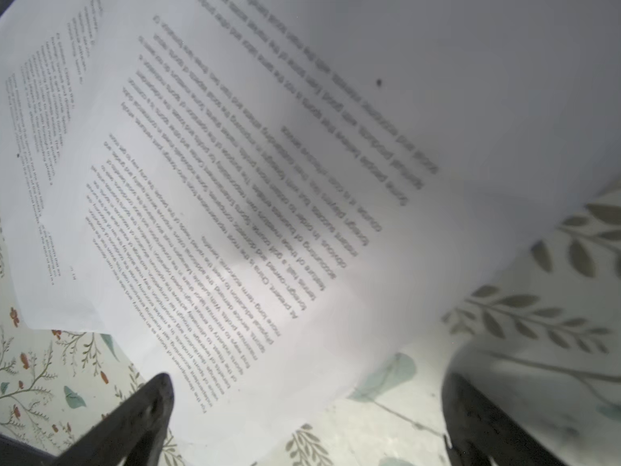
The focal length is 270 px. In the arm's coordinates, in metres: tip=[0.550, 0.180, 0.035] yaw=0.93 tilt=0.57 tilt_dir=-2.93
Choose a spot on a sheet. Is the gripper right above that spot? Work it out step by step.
Sheet: pixel (29, 69)
Where the gripper would land: (329, 358)
Error right in the picture ≈ -0.211 m
Error up in the picture ≈ 0.146 m
Picture right, in the arm's axes = (cos(yaw), sin(yaw)) = (cos(0.93), sin(0.93)) = (0.598, 0.802)
Picture up, in the arm's axes = (-sin(yaw), cos(yaw)) = (-0.802, 0.598)
Move = error right × picture right + error up × picture up = -0.211 × (0.598, 0.802) + 0.146 × (-0.802, 0.598) = (-0.243, -0.082) m
Goal = tip + move = (0.550, 0.180) + (-0.243, -0.082) = (0.307, 0.098) m
Length of the move = √((-0.243)² + (-0.082)²) = 0.256 m
Lined up (within 0.02 m)? 0.256 ≥ 0.02, so no
